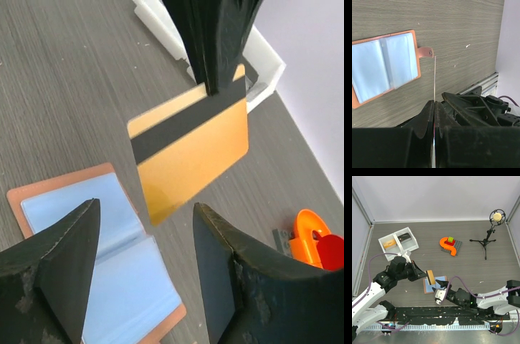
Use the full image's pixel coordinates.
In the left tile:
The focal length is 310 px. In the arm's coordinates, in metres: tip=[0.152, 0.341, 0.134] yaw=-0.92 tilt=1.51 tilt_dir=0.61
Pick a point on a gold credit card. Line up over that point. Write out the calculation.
Gold credit card: at (190, 154)
Going straight down, the gripper lands at: (142, 207)
Offset right in the picture ≈ 0.011 m
Offset up in the picture ≈ 0.021 m
Picture right, in the arm's axes = (cos(yaw), sin(yaw)) = (cos(-0.92), sin(-0.92)) = (0.606, -0.796)
Picture up, in the arm's axes = (-sin(yaw), cos(yaw)) = (0.796, 0.606)
Move = offset right × picture right + offset up × picture up = 0.011 × (0.606, -0.796) + 0.021 × (0.796, 0.606) = (0.023, 0.004) m
New position = tip + move = (0.152, 0.341) + (0.023, 0.004) = (0.175, 0.345) m
Distance to move = √(0.023² + 0.004²) = 0.023 m
Lined up before moving (within 0.02 m)? 0.023 ≥ 0.02, so no
